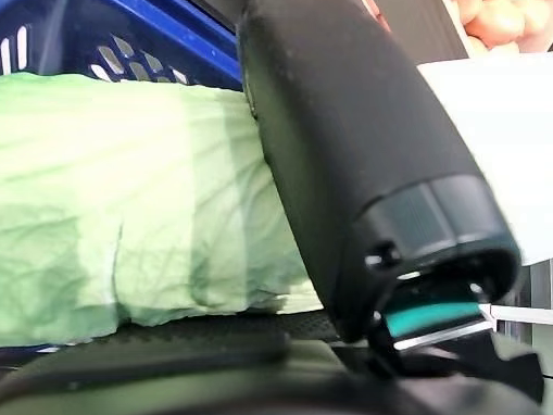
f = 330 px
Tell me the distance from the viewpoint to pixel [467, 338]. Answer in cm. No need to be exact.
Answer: 5 cm from the camera.
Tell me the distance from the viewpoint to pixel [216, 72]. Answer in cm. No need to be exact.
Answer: 29 cm from the camera.
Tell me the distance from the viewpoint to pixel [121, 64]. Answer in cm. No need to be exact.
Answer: 28 cm from the camera.
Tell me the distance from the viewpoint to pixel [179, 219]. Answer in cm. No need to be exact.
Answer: 8 cm from the camera.
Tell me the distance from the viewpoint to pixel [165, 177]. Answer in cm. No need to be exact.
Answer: 8 cm from the camera.
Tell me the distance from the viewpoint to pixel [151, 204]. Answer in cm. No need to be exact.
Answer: 8 cm from the camera.
